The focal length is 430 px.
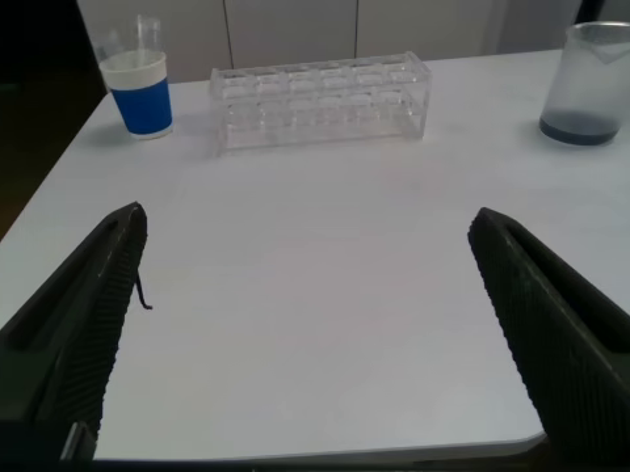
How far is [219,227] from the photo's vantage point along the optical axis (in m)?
0.383

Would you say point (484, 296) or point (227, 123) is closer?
point (484, 296)

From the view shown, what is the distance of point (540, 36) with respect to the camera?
128.1 centimetres

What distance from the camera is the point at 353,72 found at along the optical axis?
50.0cm

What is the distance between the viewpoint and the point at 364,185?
1.408ft

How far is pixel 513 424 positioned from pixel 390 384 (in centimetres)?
6.9

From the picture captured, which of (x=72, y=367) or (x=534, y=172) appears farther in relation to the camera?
(x=534, y=172)

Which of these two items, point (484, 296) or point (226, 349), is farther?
point (484, 296)

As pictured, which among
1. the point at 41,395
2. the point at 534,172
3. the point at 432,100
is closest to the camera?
the point at 41,395

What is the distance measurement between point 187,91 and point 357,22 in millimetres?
883

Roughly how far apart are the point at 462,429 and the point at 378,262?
0.447ft

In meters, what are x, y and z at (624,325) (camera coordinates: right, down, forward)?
(0.056, 0.016, 0.083)

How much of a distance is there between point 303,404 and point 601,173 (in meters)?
0.373

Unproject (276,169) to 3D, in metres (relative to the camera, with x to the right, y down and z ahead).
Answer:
(-0.042, -0.071, 0.454)

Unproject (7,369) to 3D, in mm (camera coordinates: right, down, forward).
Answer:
(-47, 20, 60)

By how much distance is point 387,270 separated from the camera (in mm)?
342

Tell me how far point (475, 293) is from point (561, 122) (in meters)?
0.262

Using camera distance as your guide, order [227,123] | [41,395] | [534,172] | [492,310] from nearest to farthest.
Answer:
[41,395] → [492,310] → [534,172] → [227,123]

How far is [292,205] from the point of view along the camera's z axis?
40.6cm

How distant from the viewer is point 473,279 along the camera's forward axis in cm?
33.4

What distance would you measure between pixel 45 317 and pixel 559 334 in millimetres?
95

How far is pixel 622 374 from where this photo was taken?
74 mm

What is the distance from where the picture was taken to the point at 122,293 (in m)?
0.089
